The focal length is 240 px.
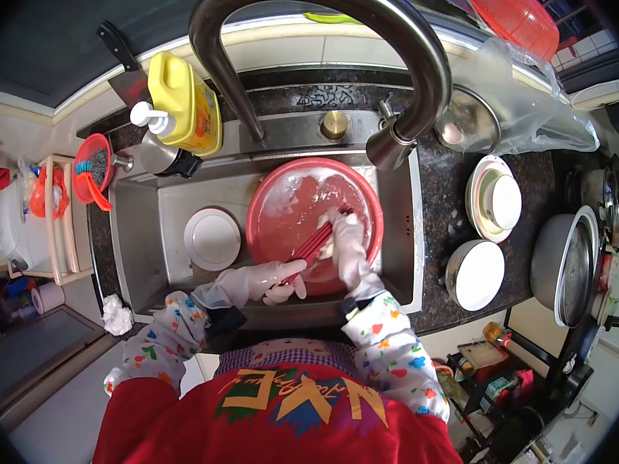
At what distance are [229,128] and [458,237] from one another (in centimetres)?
55.2

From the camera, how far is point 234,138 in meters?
0.44

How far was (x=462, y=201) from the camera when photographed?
0.46 m

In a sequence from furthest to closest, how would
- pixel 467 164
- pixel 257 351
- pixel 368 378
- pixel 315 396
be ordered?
pixel 467 164
pixel 257 351
pixel 368 378
pixel 315 396

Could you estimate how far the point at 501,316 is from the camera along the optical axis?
1221 millimetres

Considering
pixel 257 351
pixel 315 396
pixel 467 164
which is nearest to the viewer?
pixel 315 396

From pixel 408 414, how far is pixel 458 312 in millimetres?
388

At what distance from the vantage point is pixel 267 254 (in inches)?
23.09

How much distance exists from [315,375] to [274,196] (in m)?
0.42

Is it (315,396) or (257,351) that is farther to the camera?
(257,351)

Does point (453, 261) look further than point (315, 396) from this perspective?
Yes

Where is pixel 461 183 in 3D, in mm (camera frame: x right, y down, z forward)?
(355, -112, 461)

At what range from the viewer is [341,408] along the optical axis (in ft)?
0.64

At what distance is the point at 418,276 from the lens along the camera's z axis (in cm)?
48.1

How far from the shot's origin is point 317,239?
470 millimetres

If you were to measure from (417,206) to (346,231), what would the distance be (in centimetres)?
16.9

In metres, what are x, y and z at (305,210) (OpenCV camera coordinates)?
(-0.009, -0.051, 0.578)

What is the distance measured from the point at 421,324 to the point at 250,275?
405 millimetres

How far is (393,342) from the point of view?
32.8cm

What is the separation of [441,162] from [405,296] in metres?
0.32

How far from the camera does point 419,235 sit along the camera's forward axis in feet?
1.54

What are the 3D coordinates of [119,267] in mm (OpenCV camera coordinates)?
(-497, 95, 467)

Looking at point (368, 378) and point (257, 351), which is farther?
point (257, 351)
